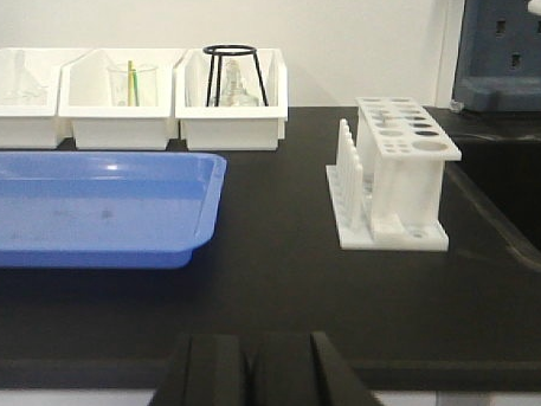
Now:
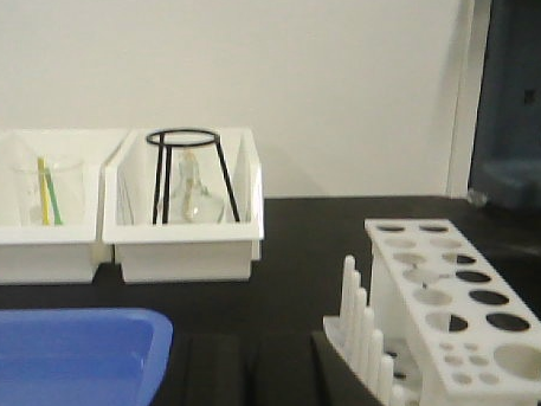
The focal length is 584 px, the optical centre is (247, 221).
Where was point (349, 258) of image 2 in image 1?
[343, 120]
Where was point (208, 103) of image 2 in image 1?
[248, 30]
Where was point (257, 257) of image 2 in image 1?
[282, 136]
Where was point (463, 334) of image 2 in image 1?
[398, 137]
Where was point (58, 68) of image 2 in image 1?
[134, 1]
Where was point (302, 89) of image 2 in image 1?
[321, 19]
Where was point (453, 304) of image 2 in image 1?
[398, 127]
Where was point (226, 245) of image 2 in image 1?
[260, 122]
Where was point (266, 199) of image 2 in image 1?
[292, 106]
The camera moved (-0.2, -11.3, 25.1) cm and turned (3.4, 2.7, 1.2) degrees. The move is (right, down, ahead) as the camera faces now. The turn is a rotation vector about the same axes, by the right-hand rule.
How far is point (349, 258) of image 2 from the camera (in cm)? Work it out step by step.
Same point in image 1: (343, 120)
Lens distortion: small
Without the rotation = (343, 120) rotated by (-3.4, -2.7, -1.2) degrees = (312, 154)
Disparity in y = 154 − 258 = -104 px
Pixels from centre = 154 − 221 = -67 px
Depth = (focal length × move down − pixels from centre × move ahead) / disparity = (584 × (-11.3) − (-67) × 25.1) / (-104) = (-6599.2 − (-1681.7)) / (-104) = -4917.5 / (-104) = 47.3 cm
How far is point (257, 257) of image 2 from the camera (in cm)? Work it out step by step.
Same point in image 1: (282, 136)
Lens distortion: small
Without the rotation = (282, 136) rotated by (-3.4, -2.7, -1.2) degrees = (253, 171)
Disparity in y = 171 − 257 = -86 px
Pixels from centre = 171 − 221 = -50 px
Depth = (focal length × move down − pixels from centre × move ahead) / disparity = (584 × (-11.3) − (-50) × 25.1) / (-86) = (-6599.2 − (-1255)) / (-86) = -5344.2 / (-86) = 62.1 cm
